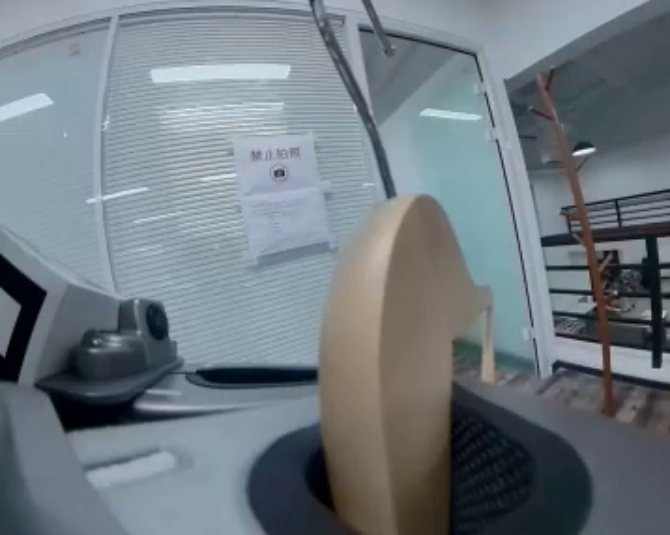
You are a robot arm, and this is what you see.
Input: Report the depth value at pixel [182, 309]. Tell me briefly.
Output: 109.6 centimetres from the camera.
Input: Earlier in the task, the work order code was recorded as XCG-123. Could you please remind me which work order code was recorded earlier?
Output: The recorded work order code was XCG-123.
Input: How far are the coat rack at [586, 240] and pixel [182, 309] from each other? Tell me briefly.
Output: About 152.5 centimetres apart.
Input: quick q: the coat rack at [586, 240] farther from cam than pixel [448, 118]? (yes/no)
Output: No
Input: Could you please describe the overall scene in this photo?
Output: The photo shows an indoor space that looks like an office, with glass partitions and white horizontal blinds. A smooth, tan curved object stands in a dark round opening on a grey surface in the foreground. On the right there is a reddish-brown wooden stand with pegs, and black railings behind it.
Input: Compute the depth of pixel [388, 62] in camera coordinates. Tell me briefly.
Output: About 137.5 centimetres from the camera.
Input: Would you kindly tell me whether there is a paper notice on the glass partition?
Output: Yes, a white paper notice is posted on the glass partition.
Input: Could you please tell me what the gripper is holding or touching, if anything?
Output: It isn't clear from this view whether the gripper is holding or touching anything.
